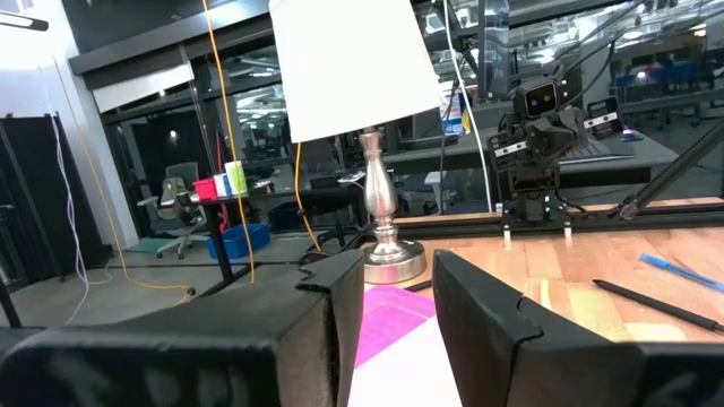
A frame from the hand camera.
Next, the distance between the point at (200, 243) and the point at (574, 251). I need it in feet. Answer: 14.8 feet
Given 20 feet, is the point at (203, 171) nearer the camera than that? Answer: yes
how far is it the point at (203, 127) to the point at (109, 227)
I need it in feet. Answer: 5.8 feet
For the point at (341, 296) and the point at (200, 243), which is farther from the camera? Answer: the point at (200, 243)
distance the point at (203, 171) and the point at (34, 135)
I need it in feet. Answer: 5.5 feet
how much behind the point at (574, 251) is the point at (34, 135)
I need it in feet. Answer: 10.5 feet
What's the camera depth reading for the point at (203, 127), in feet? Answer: 13.1 feet
